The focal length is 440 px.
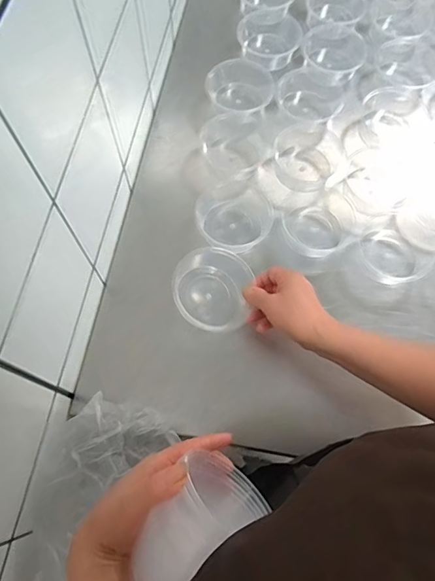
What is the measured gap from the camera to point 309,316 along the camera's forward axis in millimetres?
468

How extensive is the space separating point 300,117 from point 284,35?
0.175 m

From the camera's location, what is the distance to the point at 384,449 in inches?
12.53

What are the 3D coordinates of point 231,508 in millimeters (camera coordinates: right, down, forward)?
(13, 197, 403)

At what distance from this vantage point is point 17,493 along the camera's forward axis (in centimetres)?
45.2

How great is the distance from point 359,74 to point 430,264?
36.0 centimetres

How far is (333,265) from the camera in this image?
62.8 centimetres

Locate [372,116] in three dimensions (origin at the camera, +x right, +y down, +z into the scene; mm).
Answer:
(246, -276, 705)

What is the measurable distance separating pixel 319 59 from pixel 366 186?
266mm

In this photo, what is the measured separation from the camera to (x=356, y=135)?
2.257 ft

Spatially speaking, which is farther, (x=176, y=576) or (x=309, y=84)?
(x=309, y=84)

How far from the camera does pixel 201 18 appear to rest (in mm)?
806

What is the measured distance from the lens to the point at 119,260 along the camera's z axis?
63.6cm

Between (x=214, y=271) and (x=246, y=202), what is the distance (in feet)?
0.421

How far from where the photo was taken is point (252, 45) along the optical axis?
0.753m

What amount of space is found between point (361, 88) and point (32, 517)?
2.493 feet

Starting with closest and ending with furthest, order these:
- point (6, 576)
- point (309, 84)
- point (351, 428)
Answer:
point (6, 576) → point (351, 428) → point (309, 84)

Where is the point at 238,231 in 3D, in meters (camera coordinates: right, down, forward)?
(0.030, -0.084, 0.641)

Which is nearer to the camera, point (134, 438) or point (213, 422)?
point (134, 438)

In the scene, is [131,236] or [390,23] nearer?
[131,236]

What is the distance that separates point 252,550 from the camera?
285 millimetres

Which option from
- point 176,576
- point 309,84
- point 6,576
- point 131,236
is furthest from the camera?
point 309,84
